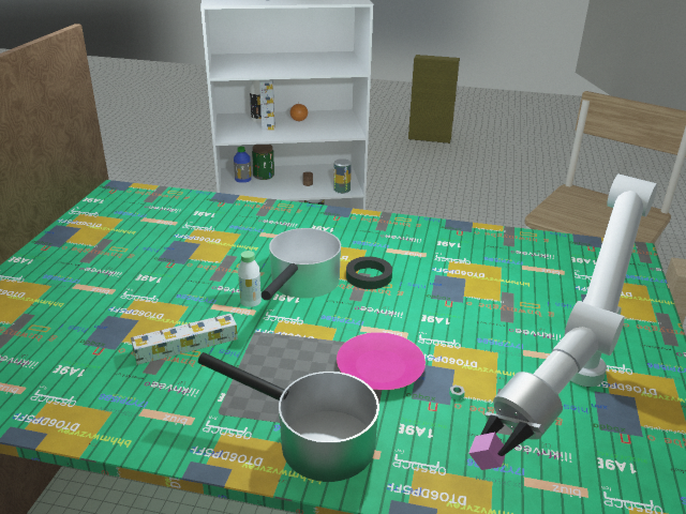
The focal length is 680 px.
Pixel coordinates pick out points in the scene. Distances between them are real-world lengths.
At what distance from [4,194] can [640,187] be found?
1.434 metres

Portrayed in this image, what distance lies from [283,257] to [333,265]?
0.170 metres

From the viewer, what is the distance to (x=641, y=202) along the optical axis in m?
1.136

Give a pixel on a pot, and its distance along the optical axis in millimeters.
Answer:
(303, 274), 1548 millimeters

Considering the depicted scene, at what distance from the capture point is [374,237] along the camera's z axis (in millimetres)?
1837

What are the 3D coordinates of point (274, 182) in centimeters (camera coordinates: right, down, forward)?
(-27.3, -29.9, 271.7)

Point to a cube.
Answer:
[487,451]

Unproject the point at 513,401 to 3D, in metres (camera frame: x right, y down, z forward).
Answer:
(0.222, 0.187, 0.878)

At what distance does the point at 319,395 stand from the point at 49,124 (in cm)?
111.0

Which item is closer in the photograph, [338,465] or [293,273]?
[338,465]

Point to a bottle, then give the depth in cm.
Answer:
[249,280], 151.3 cm

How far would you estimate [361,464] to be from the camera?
1.138 metres

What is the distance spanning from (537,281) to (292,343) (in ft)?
2.098

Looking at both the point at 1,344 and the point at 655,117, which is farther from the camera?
the point at 655,117

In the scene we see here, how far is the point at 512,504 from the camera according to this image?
1.095m

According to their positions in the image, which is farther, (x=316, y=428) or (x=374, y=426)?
(x=316, y=428)

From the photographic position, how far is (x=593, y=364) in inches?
52.21

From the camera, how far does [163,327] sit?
1481 mm

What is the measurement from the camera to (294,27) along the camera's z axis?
101.38 inches

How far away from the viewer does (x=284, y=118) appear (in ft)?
8.770
